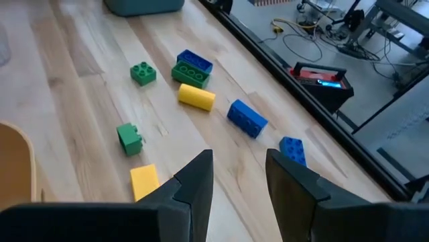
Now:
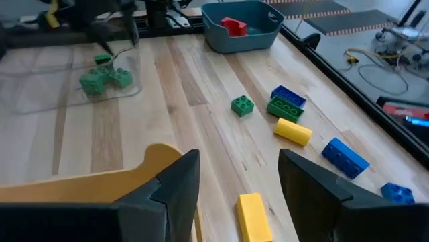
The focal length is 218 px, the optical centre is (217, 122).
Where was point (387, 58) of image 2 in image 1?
[306, 27]
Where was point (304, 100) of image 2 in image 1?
[211, 64]
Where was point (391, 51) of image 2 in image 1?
[309, 21]
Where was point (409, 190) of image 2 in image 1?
[300, 141]
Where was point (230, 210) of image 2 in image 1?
[125, 187]
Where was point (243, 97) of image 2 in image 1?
[143, 63]
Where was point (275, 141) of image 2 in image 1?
[180, 109]
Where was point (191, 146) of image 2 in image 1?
[78, 122]
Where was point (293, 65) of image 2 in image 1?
[205, 29]
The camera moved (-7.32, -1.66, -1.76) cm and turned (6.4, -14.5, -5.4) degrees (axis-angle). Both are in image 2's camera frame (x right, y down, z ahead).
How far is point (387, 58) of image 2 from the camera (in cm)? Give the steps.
Same point in image 1: (306, 27)
Lens distortion: small
Corrected for the turn = (306, 27) rotated by (-6.4, 14.5, 5.4) degrees = (383, 55)
Parallax in x = 383 - 387 = -4 px, too small to triangulate
Depth by eye ≈ 256.1 cm
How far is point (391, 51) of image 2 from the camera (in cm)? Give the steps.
Same point in image 1: (309, 21)
Lens distortion: small
Corrected for the turn = (309, 21) rotated by (-6.4, 14.5, 5.4) degrees = (387, 49)
Parallax in x = 387 - 391 = -4 px, too small to triangulate
Depth by eye ≈ 266.4 cm
